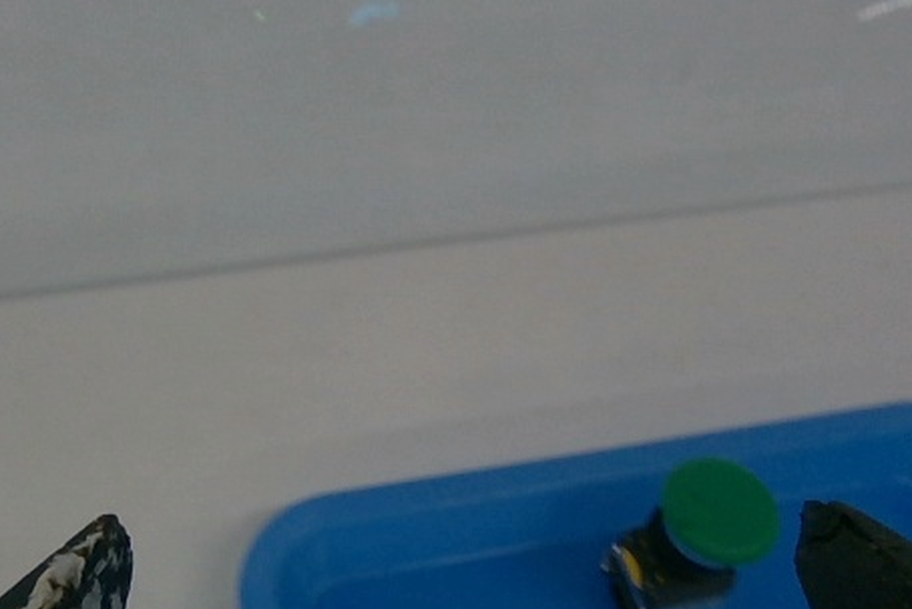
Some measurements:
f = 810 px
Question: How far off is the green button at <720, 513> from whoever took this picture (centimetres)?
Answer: 25.6

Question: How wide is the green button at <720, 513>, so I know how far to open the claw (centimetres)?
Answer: 3.7

